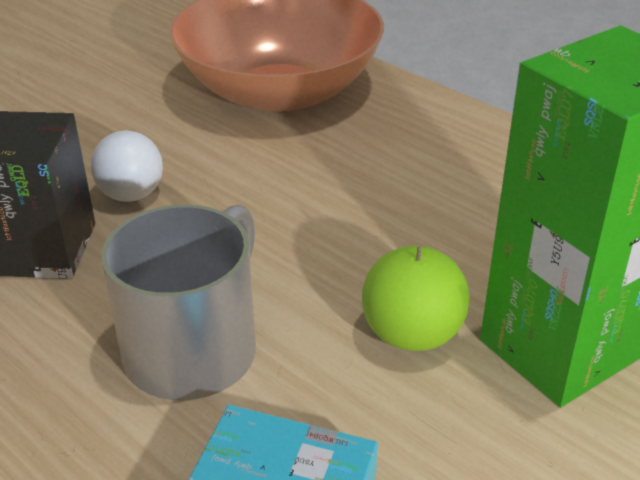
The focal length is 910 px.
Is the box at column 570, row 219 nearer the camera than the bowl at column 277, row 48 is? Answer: Yes
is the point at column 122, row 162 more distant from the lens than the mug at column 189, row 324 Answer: Yes
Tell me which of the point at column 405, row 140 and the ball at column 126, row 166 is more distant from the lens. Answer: The point at column 405, row 140
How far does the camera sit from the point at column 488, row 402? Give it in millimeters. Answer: 533 mm
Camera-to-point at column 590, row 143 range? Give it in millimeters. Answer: 434 mm
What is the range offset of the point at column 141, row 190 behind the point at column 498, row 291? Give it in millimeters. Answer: 132 mm
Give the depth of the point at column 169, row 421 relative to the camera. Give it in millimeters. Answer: 523 mm
